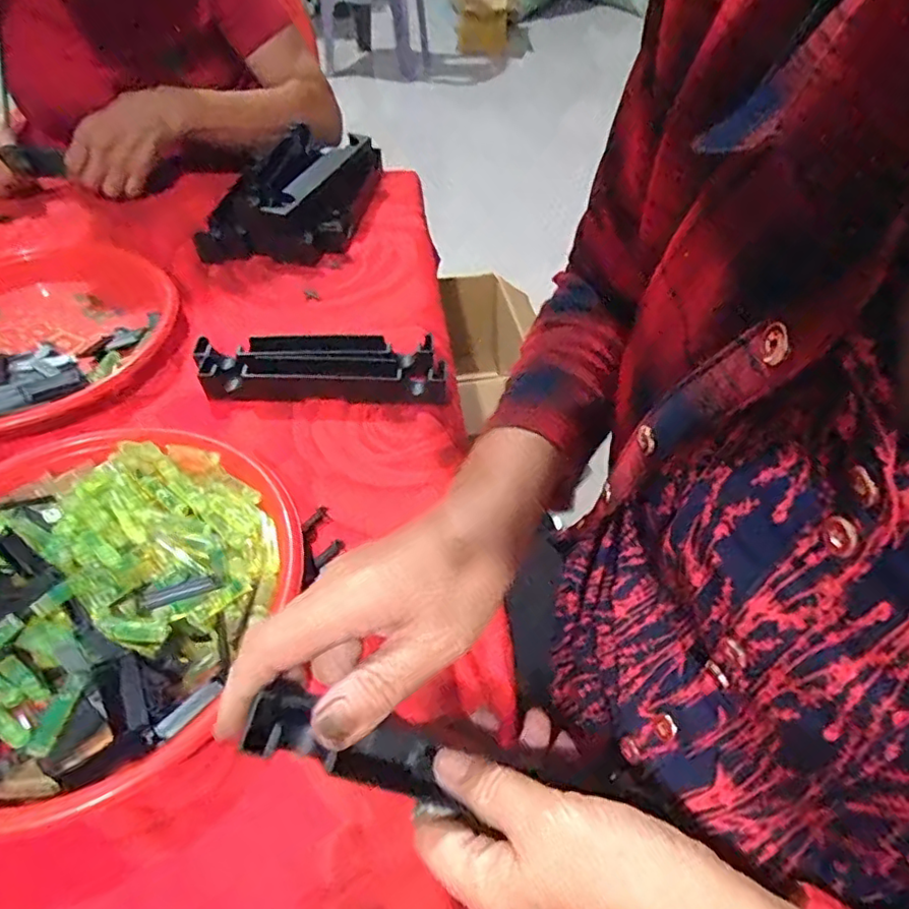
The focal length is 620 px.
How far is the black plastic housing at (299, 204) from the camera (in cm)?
65.9
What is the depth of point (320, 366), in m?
0.482
